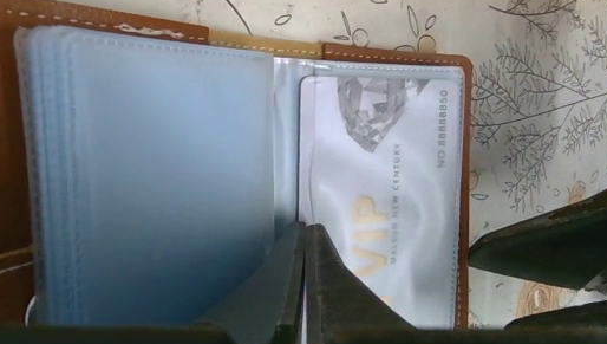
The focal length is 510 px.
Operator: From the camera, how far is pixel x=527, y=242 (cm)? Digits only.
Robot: 16.4
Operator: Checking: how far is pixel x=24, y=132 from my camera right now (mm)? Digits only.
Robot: 101
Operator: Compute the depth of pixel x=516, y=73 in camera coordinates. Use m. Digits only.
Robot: 0.212
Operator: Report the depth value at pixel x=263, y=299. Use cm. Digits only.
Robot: 8.9
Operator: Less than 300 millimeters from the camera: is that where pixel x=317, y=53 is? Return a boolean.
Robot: true
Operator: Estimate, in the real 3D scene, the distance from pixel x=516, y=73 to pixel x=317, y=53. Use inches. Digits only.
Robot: 4.2
